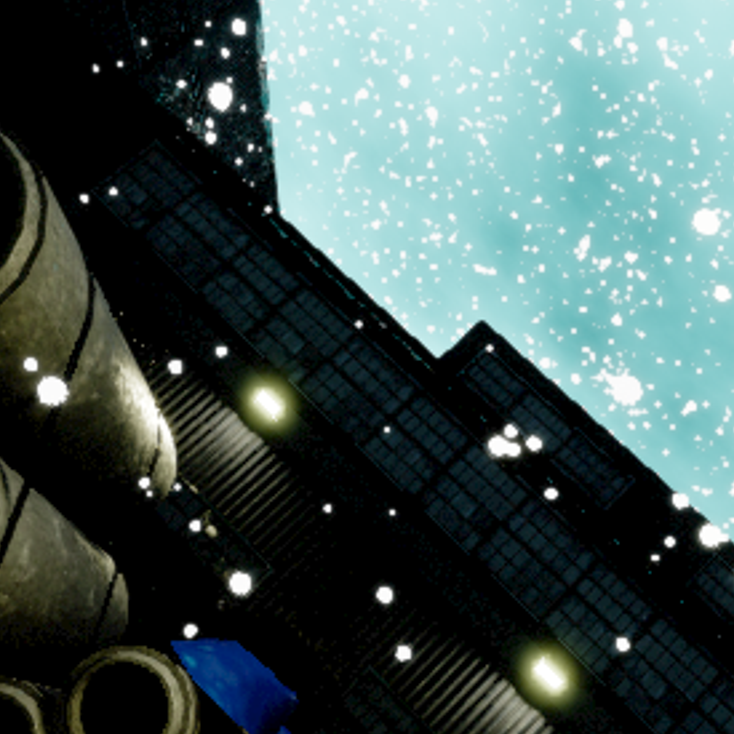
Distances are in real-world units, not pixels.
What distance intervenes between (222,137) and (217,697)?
25.0 metres

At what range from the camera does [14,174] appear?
6.99m

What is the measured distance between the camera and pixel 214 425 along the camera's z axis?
1347cm

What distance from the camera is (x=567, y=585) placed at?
12.7m

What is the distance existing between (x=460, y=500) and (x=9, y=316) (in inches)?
329

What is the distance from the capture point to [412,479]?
1337 cm

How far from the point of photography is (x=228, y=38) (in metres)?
26.3

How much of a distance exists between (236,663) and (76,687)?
1503 mm

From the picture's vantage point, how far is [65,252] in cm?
697

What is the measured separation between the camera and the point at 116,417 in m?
8.74

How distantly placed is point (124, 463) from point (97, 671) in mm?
3377

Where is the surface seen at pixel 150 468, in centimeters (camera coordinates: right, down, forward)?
(-260, 127, 1014)

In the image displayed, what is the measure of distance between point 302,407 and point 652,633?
21.1 ft

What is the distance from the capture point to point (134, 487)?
33.2ft

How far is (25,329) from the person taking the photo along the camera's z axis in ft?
21.8

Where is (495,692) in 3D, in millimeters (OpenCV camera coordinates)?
(1859, 4782, 11836)

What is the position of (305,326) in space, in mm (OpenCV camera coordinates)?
(-1038, -540, 14460)
